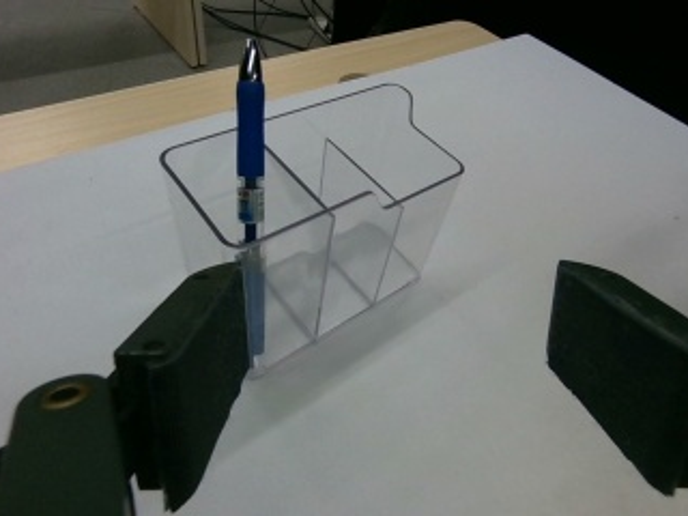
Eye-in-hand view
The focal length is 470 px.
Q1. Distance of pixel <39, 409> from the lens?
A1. approximately 2.4 inches

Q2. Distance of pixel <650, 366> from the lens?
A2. approximately 2.8 inches

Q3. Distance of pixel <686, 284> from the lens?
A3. approximately 12.4 inches

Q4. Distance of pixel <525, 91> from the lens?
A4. approximately 18.4 inches

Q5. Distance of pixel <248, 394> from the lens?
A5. approximately 9.1 inches

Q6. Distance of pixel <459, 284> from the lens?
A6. approximately 11.5 inches

